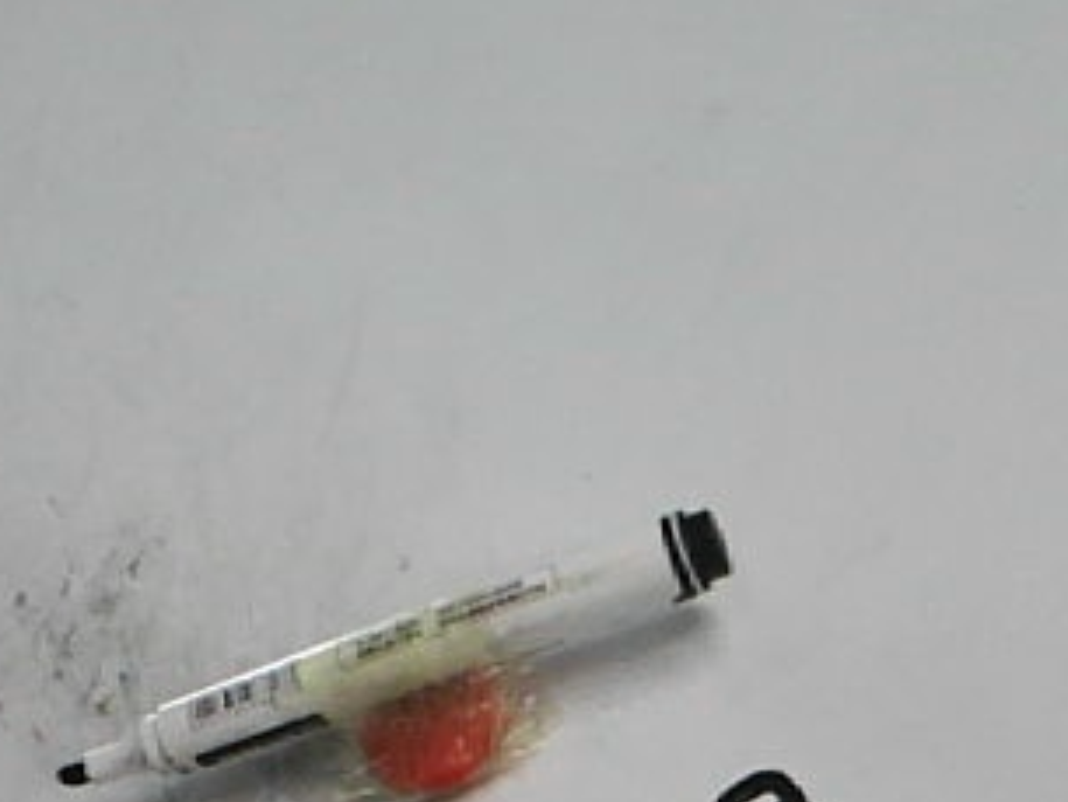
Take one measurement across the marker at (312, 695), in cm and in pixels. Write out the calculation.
Physical size ≈ 13.6 cm
Edge pixels: (72, 784), (722, 544)
Size in pixels = sqrt((722 - 72)^2 + (784 - 544)^2) = 693 px
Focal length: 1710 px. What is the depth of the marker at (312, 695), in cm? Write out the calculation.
Depth = focal length * physical size / size in pixels = 1710 * 13.6 / 693 = 33.6 cm
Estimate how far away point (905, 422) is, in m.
0.311
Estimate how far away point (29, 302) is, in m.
0.464
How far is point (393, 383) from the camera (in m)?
0.382
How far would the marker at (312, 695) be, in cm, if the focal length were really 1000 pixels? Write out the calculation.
Depth = focal length * physical size / size in pixels = 1000 * 13.6 / 693 = 19.6 cm
